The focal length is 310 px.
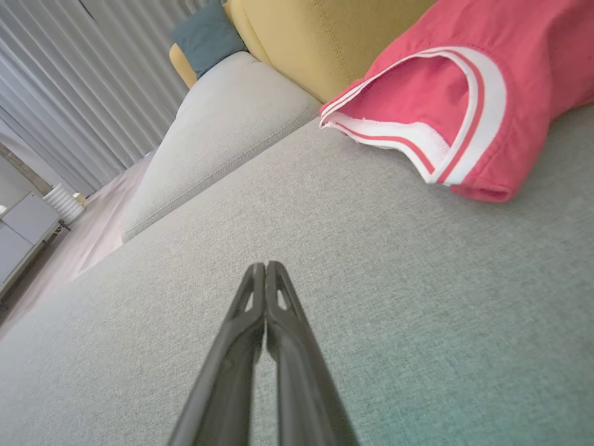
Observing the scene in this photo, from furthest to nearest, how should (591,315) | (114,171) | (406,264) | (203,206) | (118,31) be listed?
(114,171) > (118,31) > (203,206) > (406,264) > (591,315)

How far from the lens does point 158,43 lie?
316.9 cm

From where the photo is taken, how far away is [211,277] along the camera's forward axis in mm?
252

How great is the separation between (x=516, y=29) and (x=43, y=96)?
170.38 inches

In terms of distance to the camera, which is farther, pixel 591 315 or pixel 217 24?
pixel 217 24

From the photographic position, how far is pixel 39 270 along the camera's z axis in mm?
2351

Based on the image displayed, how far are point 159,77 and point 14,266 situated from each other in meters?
2.386

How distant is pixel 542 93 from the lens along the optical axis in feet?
0.574

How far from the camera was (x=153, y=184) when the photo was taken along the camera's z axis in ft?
2.373

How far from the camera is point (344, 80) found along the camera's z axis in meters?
0.571

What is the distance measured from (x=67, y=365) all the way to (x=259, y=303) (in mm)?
314

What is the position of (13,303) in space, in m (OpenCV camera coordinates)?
(-2.165, 0.605, 2.032)

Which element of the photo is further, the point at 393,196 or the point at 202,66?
the point at 202,66

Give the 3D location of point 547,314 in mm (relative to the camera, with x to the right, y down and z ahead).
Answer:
(107, 39, 136)

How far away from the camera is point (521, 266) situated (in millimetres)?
154

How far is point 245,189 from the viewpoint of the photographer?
1.160 ft

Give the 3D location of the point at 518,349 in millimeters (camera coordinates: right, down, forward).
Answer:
(93, 53, 132)

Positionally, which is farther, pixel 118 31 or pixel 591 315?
pixel 118 31

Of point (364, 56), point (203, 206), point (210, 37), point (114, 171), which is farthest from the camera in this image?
point (114, 171)

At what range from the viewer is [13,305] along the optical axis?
6.504 ft

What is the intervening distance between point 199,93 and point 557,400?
5.732ft

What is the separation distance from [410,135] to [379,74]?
0.248ft

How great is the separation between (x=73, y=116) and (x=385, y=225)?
4222 millimetres
